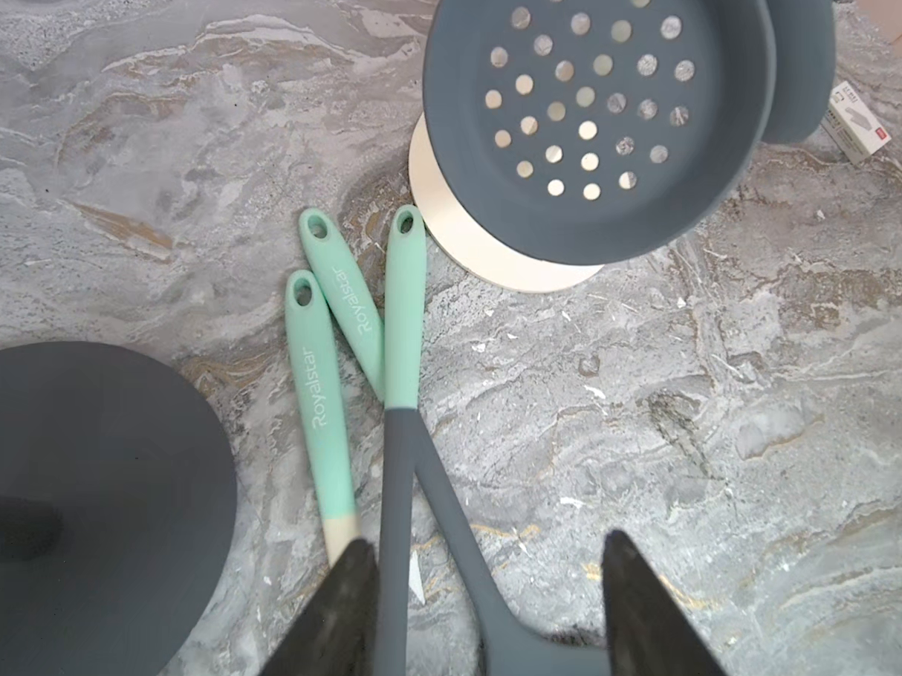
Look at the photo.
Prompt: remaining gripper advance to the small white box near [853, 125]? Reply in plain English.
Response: The small white box near [853, 125] lies ahead of the gripper tips, along the gripper axis, by 31.4 centimeters.

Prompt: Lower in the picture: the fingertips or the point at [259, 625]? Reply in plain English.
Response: The point at [259, 625] is lower in the picture.

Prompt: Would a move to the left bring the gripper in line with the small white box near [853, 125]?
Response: No.

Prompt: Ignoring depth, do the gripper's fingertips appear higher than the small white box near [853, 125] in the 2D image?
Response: No.

